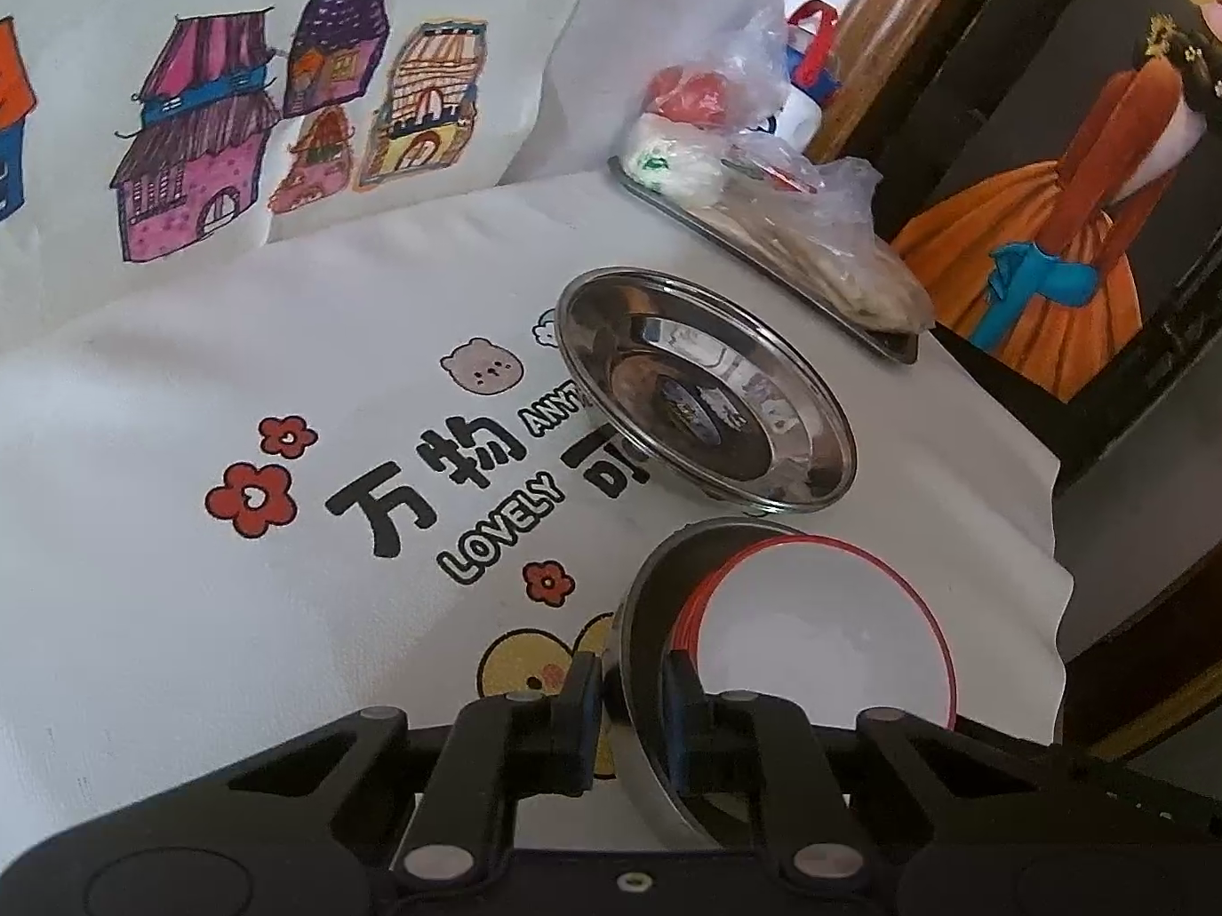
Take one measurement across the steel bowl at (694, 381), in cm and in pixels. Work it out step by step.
True size ≈ 16.3 cm
Opposite edges: (561, 297), (852, 480)
Apparent size = √((852 − 561)² + (480 − 297)²) = 344 px
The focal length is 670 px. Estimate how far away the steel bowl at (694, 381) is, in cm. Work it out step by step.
Depth = focal length × true size ÷ apparent size = 670 × 16.3 ÷ 344 = 31.7 cm
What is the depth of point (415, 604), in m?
0.205
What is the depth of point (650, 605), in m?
0.181
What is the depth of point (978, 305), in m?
0.972
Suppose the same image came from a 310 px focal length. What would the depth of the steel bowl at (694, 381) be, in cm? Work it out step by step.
Depth = focal length × true size ÷ apparent size = 310 × 16.3 ÷ 344 = 14.7 cm
